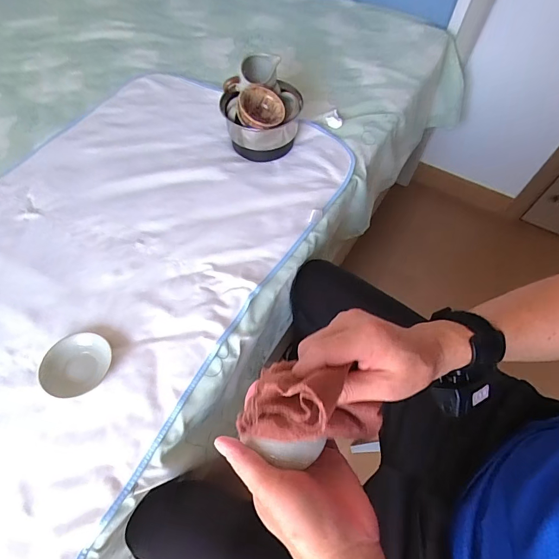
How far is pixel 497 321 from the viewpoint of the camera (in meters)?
0.352

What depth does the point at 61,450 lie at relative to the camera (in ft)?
1.507

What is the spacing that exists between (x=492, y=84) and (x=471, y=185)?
14.53 inches

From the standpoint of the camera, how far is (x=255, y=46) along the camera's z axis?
0.977 m

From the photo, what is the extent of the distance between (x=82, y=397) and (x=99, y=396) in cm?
2.2

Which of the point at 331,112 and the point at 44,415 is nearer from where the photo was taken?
the point at 44,415

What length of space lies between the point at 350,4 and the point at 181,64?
58.8 cm

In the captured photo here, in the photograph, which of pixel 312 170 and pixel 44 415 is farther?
pixel 312 170

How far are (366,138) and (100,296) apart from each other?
645 millimetres

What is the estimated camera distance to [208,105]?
0.864 meters

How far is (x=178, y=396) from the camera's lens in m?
0.505

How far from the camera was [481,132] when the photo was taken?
136.9 centimetres

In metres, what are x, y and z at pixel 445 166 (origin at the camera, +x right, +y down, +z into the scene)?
(0.629, -0.426, 1.439)

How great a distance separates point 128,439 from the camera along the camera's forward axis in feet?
1.541

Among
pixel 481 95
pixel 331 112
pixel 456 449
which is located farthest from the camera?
pixel 481 95

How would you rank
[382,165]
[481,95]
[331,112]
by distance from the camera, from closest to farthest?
[331,112] → [382,165] → [481,95]

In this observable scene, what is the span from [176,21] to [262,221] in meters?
0.778

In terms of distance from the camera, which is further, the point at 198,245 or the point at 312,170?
the point at 312,170

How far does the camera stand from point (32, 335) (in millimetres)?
535

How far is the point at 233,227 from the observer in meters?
0.665

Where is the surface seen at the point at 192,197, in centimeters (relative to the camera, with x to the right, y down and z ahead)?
(-16.8, -15.6, 70.1)

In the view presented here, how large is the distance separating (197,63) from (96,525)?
1018 mm

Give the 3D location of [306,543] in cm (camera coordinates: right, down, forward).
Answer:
(1.9, 18.4, 24.6)
